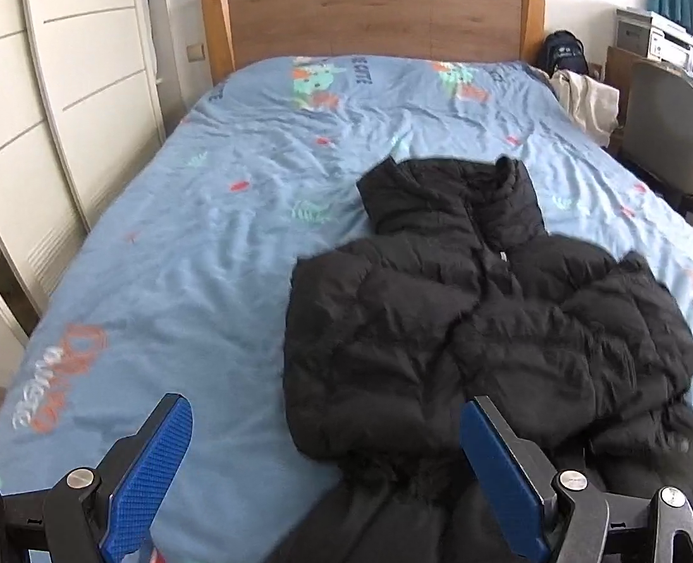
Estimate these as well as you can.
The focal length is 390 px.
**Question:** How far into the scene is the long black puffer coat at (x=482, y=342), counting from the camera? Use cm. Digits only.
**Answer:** 34

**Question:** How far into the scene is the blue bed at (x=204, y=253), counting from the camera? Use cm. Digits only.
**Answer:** 60

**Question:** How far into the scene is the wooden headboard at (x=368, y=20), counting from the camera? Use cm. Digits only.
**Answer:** 143

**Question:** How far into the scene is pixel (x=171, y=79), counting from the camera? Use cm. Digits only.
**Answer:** 163

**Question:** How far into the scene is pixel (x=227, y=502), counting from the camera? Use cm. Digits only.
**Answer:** 32

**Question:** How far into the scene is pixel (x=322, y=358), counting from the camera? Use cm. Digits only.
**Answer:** 36

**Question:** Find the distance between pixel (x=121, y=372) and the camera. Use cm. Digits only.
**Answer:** 43

